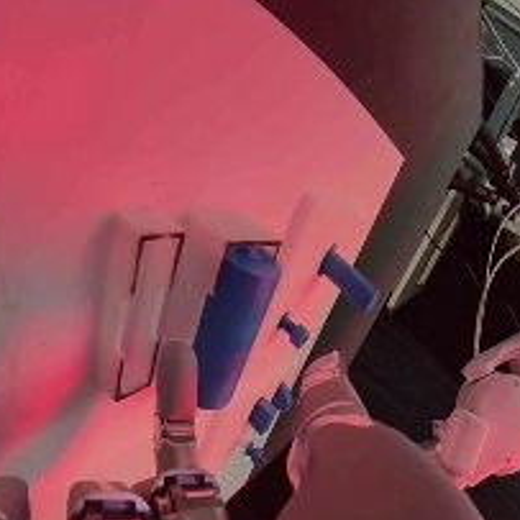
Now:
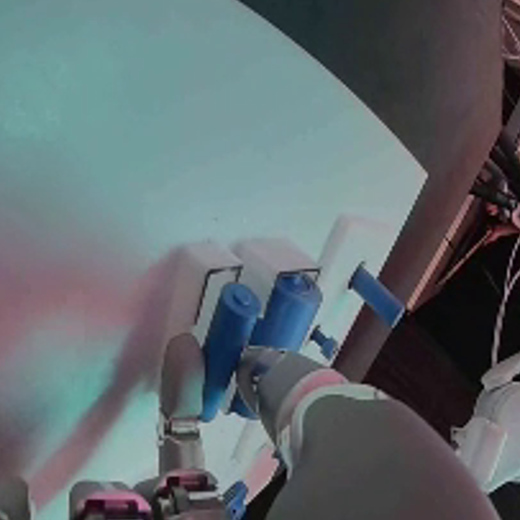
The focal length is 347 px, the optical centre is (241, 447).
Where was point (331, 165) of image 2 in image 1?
[292, 133]
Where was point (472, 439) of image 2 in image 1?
[453, 431]
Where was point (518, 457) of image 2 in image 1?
[501, 449]
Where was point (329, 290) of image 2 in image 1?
[295, 271]
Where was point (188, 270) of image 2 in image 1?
[122, 238]
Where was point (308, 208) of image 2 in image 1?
[267, 180]
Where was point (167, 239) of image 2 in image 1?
[103, 206]
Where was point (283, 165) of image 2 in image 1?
[234, 128]
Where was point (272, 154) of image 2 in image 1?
[221, 115]
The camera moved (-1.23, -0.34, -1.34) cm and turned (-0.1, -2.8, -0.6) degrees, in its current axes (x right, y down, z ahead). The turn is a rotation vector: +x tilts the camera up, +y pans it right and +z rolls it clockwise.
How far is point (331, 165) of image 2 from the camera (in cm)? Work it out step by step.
Same point in image 1: (292, 133)
Lens distortion: too large to triangulate
Estimated depth ≈ 13.6 cm
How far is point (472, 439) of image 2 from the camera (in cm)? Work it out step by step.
Same point in image 1: (453, 431)
Lens distortion: too large to triangulate
Estimated depth ≈ 31.1 cm
